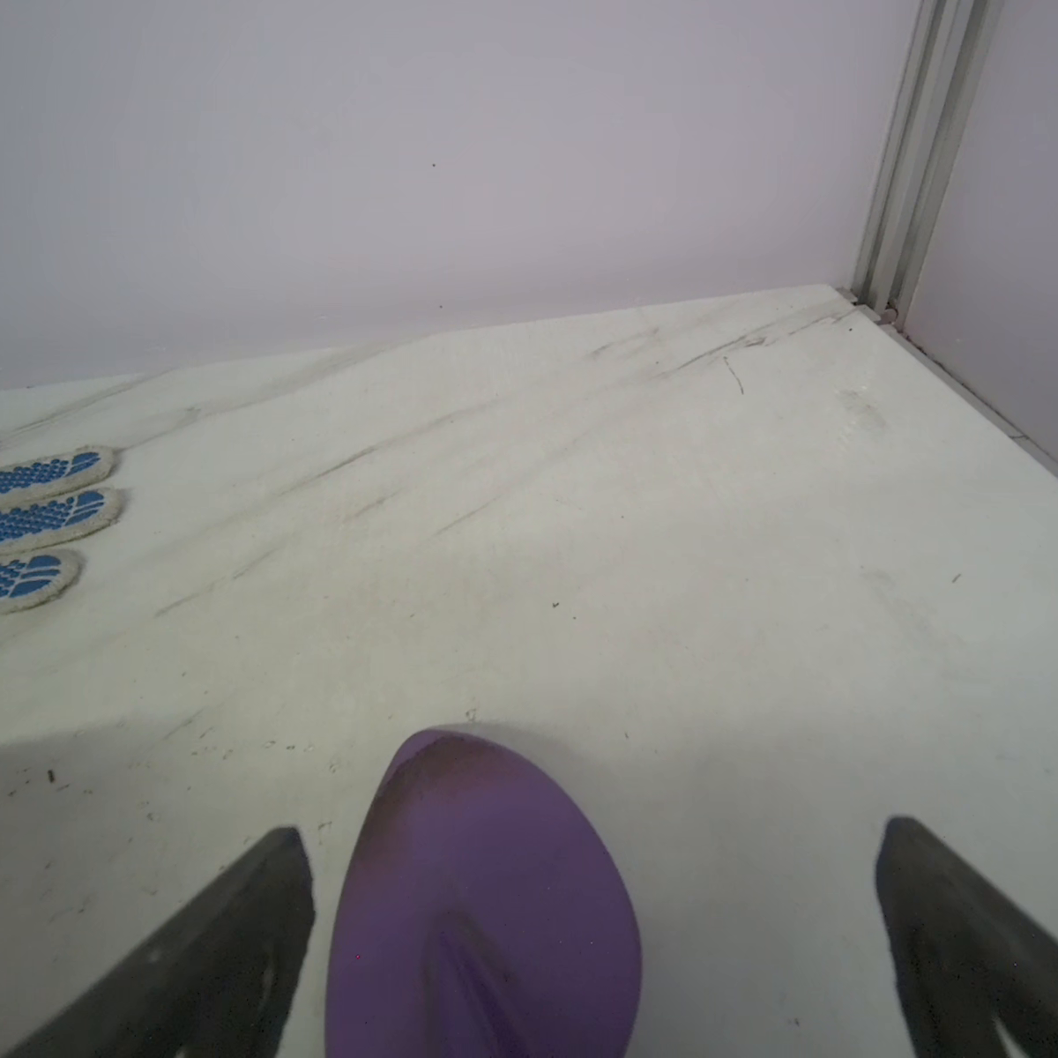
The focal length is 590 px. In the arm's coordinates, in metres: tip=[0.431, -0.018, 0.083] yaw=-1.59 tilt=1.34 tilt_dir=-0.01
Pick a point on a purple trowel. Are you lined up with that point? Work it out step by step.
Purple trowel: pixel (487, 953)
Where the gripper would land if lowered straight down: (593, 938)
Error right in the picture: about -0.021 m
Error up in the picture: about -0.001 m
Picture right, in the arm's axes = (cos(yaw), sin(yaw)) = (cos(-1.59), sin(-1.59)) = (-0.019, -1.000)
Picture up, in the arm's axes = (-sin(yaw), cos(yaw)) = (1.000, -0.019)
Move = error right * picture right + error up * picture up = -0.021 * (-0.019, -1.000) + (-0.001) * (1.000, -0.019) = (-0.001, 0.021) m
New position = tip + move = (0.431, -0.018) + (-0.001, 0.021) = (0.430, 0.003) m
Length of the move = sqrt((-0.001)^2 + 0.021^2) = 0.021 m
Lined up (within 0.02 m)? 0.021 >= 0.02, so no
